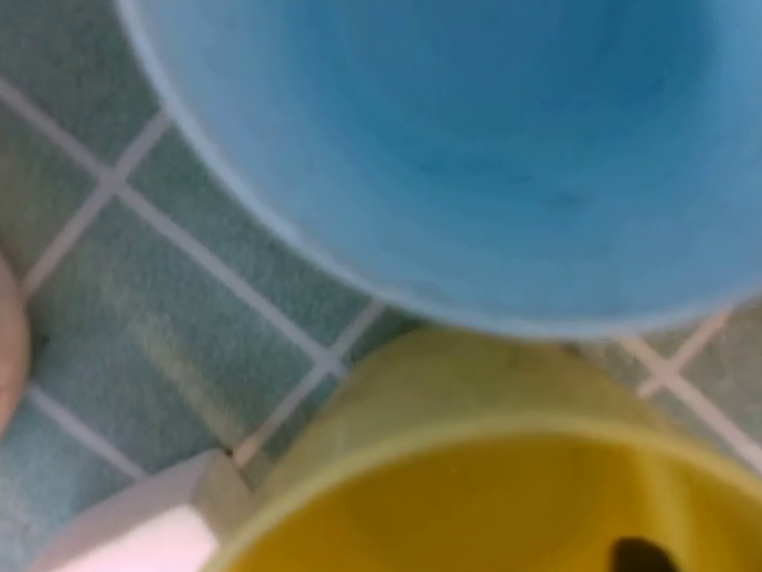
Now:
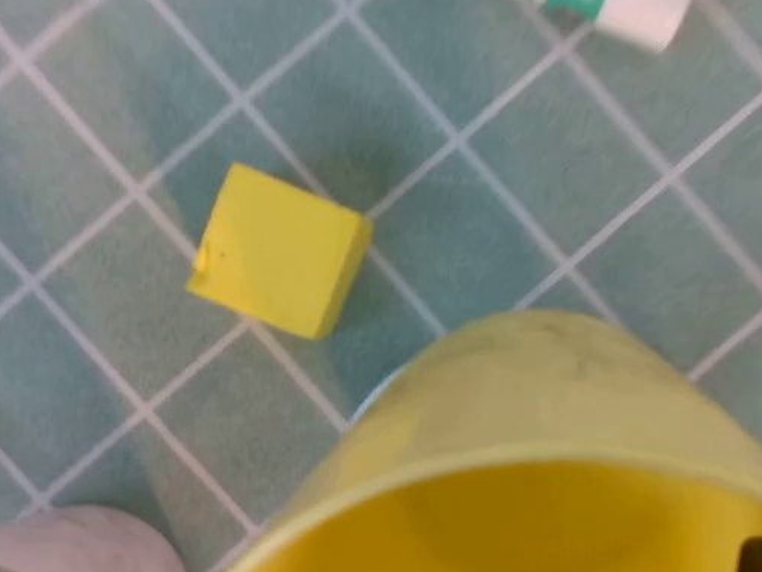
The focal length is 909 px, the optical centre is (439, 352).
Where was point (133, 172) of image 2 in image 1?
out of view
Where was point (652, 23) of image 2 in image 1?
out of view
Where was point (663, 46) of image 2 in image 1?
out of view
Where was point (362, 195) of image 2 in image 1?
out of view
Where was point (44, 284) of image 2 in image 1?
out of view
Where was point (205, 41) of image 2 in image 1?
out of view
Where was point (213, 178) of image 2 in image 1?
out of view
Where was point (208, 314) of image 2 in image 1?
out of view
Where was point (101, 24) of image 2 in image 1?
out of view
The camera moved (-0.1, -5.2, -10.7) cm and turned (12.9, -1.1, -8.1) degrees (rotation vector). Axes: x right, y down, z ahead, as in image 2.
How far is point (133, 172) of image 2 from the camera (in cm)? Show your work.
Same point in image 1: out of view, so can't triangulate
Estimated depth ≈ 25.2 cm
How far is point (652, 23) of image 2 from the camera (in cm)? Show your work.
Same point in image 1: out of view, so can't triangulate
Estimated depth ≈ 23.6 cm
